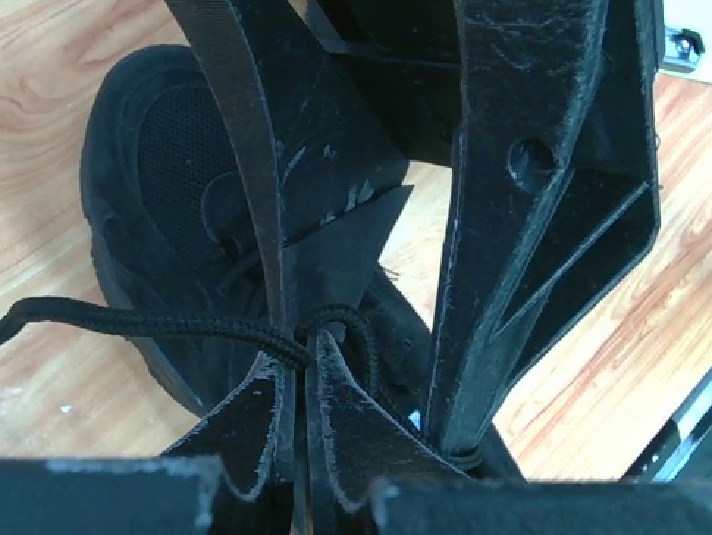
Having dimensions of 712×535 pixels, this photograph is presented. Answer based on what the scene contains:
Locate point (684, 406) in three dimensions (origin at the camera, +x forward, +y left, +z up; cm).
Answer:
(41.8, -20.8, -8.8)

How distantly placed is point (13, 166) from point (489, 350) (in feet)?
0.742

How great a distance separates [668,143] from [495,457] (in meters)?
0.276

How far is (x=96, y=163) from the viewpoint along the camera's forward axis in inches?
9.44

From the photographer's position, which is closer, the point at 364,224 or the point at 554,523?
the point at 554,523

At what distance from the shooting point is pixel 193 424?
0.288 meters

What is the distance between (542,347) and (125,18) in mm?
244

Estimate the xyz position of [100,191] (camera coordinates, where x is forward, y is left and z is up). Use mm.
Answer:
(241, 100, 30)

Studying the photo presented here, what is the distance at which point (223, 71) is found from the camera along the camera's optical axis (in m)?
0.139

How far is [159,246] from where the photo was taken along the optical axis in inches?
9.18

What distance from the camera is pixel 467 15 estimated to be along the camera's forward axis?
9.7 cm

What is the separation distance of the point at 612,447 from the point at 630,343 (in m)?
0.064

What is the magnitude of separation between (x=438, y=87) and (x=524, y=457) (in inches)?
10.63

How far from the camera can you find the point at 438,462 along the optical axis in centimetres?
8.0

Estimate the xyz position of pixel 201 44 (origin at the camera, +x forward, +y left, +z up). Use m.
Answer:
(0.136, 0.034, 0.049)

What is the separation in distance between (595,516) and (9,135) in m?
0.290

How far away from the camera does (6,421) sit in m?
0.256

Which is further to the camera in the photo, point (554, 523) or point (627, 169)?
point (627, 169)

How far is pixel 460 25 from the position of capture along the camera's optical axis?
0.099 m

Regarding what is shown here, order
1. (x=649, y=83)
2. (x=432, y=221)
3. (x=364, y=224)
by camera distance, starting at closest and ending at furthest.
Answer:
1. (x=649, y=83)
2. (x=364, y=224)
3. (x=432, y=221)

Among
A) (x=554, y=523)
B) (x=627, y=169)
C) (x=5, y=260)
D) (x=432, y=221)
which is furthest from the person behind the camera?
(x=432, y=221)

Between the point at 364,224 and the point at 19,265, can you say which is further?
the point at 19,265

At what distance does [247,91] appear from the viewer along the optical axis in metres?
0.139
